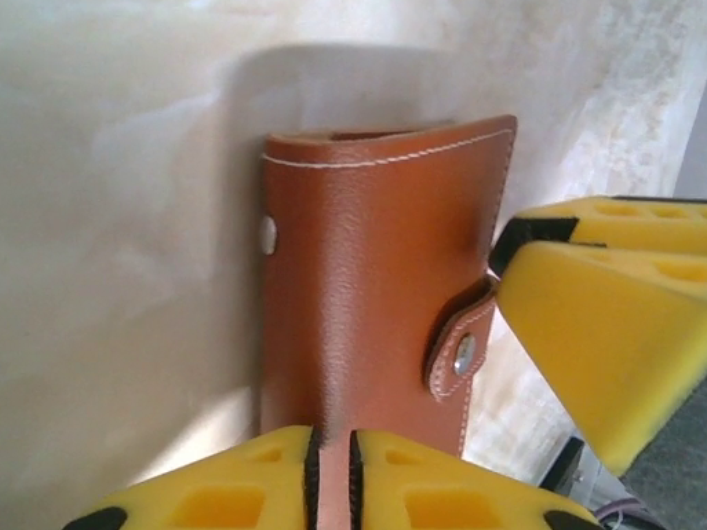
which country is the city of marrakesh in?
marrakesh is in morocco.
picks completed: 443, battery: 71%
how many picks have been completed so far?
443 picks have been completed so far.
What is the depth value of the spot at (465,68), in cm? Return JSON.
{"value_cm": 13.2}
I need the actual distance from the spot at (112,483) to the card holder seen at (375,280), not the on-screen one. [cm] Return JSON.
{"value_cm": 5.5}
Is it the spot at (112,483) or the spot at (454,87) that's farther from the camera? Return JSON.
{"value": "spot at (454,87)"}
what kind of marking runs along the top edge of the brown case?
a line of white stitching
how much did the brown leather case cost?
can't tell from the photo
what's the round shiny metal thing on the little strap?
a snap button
